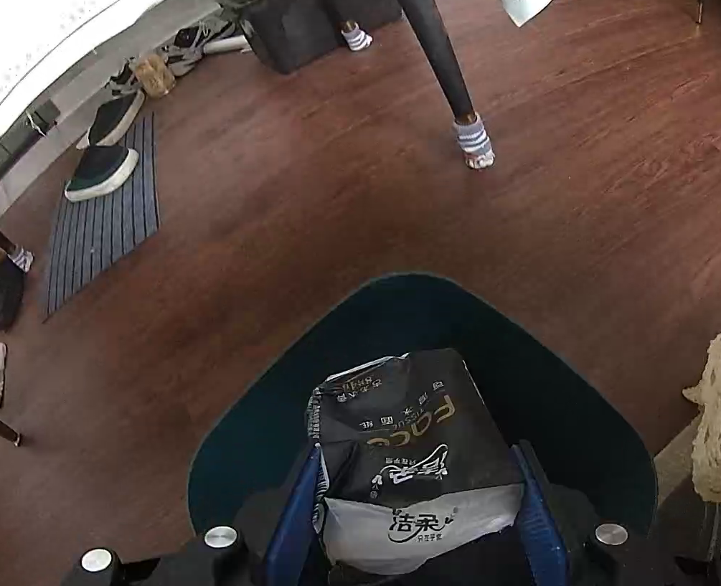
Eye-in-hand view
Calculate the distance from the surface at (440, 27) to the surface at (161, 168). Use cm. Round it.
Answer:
About 74 centimeters.
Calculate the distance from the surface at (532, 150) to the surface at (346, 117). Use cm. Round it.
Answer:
About 37 centimeters.
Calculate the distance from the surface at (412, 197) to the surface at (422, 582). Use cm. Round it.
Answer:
About 54 centimeters.
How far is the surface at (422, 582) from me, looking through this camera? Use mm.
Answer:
Roughly 390 millimeters from the viewpoint.
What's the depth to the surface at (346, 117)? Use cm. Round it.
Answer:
It's roughly 83 centimeters from the lens.
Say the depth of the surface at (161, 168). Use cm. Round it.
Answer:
Depth: 95 centimeters.
